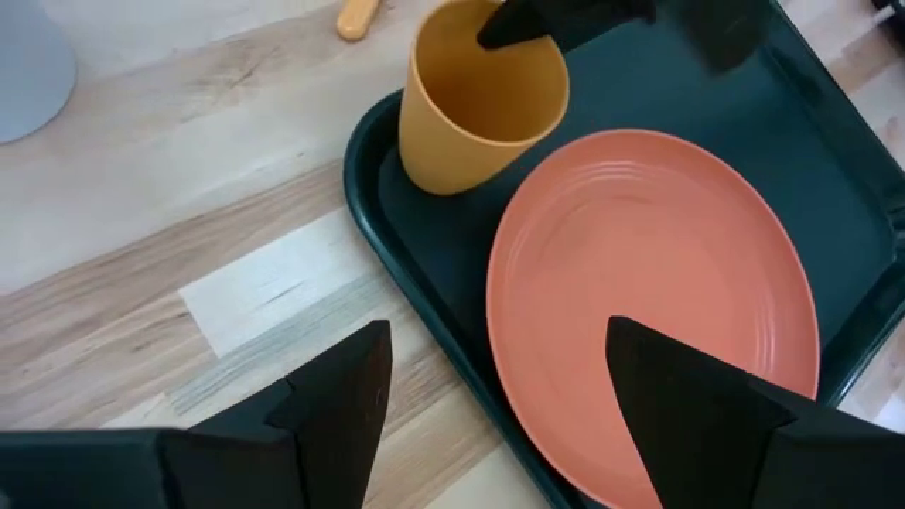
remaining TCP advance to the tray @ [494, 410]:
4.8 inches.
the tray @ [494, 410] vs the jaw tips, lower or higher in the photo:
Lower.
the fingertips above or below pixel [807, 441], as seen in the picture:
Above.
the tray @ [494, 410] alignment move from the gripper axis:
0.4 inches to the right / 4.6 inches down.
